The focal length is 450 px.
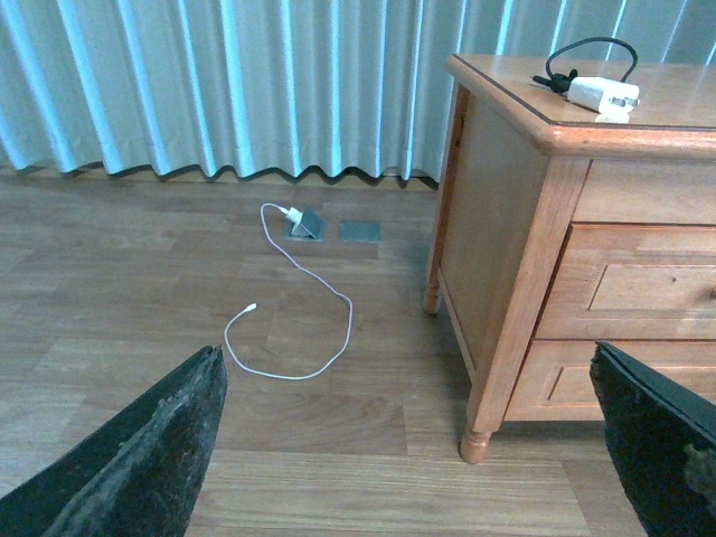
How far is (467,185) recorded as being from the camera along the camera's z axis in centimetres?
68.6

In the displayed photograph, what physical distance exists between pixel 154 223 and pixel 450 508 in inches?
43.41

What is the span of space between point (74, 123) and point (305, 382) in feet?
4.137

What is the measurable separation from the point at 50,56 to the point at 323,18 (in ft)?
2.705

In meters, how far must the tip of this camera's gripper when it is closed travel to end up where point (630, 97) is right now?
0.407

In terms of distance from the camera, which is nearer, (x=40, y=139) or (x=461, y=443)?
(x=461, y=443)

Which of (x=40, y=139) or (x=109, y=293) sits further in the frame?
(x=40, y=139)

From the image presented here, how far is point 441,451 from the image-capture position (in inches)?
27.18

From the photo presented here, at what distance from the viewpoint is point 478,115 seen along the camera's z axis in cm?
62.1

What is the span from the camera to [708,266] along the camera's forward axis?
0.467m

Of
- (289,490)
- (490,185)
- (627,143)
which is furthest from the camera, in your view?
(289,490)

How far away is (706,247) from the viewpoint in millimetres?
453

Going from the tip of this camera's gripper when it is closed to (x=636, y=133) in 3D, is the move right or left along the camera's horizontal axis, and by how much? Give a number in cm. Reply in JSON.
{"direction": "right", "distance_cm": 22.3}

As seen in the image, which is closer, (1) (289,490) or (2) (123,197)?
(1) (289,490)

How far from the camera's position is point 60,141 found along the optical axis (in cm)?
146.2

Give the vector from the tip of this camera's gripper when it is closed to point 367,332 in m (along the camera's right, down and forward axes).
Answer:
(0.011, 0.098, 0.825)

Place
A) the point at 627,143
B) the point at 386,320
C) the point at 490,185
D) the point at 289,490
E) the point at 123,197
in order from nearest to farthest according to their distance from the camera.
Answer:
the point at 627,143
the point at 490,185
the point at 289,490
the point at 386,320
the point at 123,197

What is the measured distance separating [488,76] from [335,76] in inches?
36.51

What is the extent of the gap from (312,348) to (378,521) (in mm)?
362

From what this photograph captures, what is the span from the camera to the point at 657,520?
80mm

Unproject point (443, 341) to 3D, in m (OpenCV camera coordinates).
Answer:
(0.174, 0.135, 0.907)

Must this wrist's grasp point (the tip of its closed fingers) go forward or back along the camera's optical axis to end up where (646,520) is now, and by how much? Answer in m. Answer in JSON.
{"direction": "back", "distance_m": 0.019}

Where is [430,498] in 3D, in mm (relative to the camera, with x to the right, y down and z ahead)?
(102, 316, 628)

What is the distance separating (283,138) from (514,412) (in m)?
1.196

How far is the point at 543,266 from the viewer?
1.480ft

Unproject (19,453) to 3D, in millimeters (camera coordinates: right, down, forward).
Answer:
(-515, 272, 674)

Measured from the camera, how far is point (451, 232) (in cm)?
79.9
